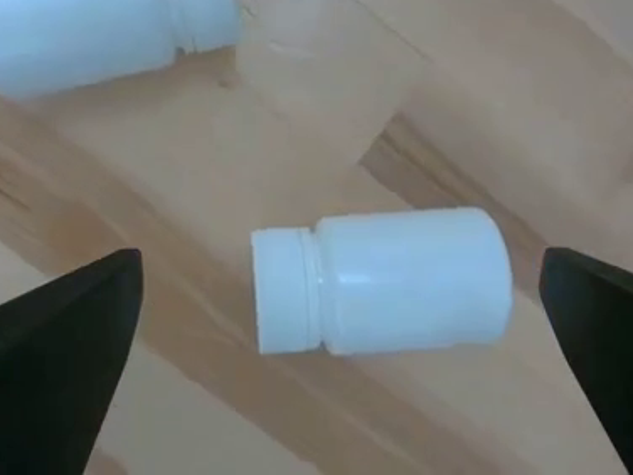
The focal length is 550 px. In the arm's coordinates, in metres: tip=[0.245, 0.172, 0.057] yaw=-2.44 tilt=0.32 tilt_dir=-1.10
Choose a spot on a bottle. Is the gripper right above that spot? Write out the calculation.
Bottle: at (384, 282)
Where the gripper would land: (318, 234)
Error right in the picture ≈ 0.017 m
Error up in the picture ≈ -0.011 m
Picture right, in the arm's axes = (cos(yaw), sin(yaw)) = (cos(-2.44), sin(-2.44)) = (-0.764, -0.645)
Picture up, in the arm's axes = (-sin(yaw), cos(yaw)) = (0.645, -0.764)
Move = error right × picture right + error up × picture up = 0.017 × (-0.764, -0.645) + (-0.011) × (0.645, -0.764) = (-0.020, -0.003) m
New position = tip + move = (0.245, 0.172) + (-0.020, -0.003) = (0.225, 0.169) m
Length of the move = √((-0.020)² + (-0.003)²) = 0.02022 m
Lined up (within 0.02 m)? 0.02022 ≥ 0.02, so no
